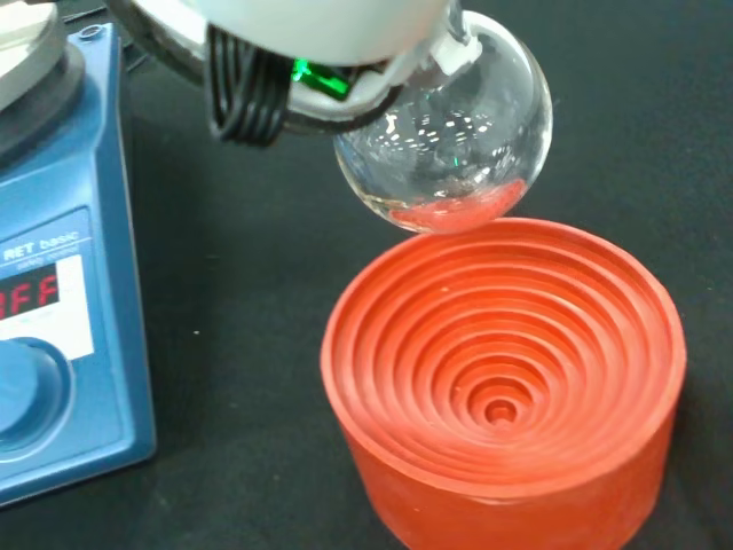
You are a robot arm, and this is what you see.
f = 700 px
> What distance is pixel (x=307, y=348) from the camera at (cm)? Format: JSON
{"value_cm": 27.5}
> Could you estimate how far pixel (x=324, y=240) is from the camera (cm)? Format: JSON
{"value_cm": 31.9}
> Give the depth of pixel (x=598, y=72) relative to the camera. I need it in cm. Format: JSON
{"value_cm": 36.0}
